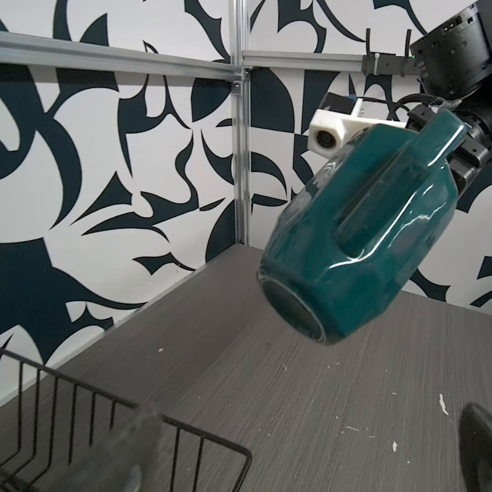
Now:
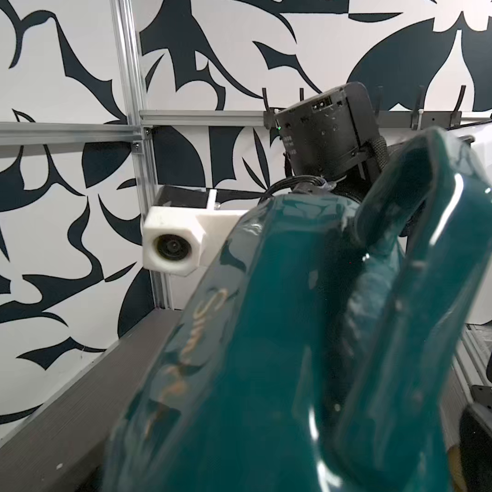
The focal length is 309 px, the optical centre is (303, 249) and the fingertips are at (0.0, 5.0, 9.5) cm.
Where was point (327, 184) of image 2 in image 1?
[448, 102]
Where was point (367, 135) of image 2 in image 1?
out of view
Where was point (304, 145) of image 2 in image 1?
[434, 67]
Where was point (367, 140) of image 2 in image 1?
out of view
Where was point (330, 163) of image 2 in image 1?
[459, 79]
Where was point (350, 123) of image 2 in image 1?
[481, 37]
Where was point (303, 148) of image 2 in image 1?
[434, 70]
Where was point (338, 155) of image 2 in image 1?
[467, 70]
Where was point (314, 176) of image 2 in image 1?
[436, 96]
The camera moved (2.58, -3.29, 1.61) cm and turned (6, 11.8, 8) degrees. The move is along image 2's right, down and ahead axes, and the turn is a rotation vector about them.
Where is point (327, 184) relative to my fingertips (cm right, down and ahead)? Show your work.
In image 1: (448, 102)
Lens distortion: small, but non-square pixels can throw off triangulation
Depth by eye ≈ 22.0 cm
Right of the camera ≈ 1.7 cm
Down from the camera ≈ -4.3 cm
From the fingertips = (right, down, depth) - fingertips = (1.7, -4.3, 22.0) - (0.0, 5.0, 9.5) = (1.7, -9.3, 12.5) cm
Between the fingers? no
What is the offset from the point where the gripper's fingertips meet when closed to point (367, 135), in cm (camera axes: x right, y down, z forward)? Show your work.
In image 1: out of view, so can't triangulate
Depth by eye ≈ 22.3 cm
Right of the camera ≈ 4.6 cm
Down from the camera ≈ -7.7 cm
From the fingertips = (right, down, depth) - fingertips = (4.6, -7.7, 22.3) - (0.0, 5.0, 9.5) = (4.6, -12.7, 12.8) cm
Between the fingers? no
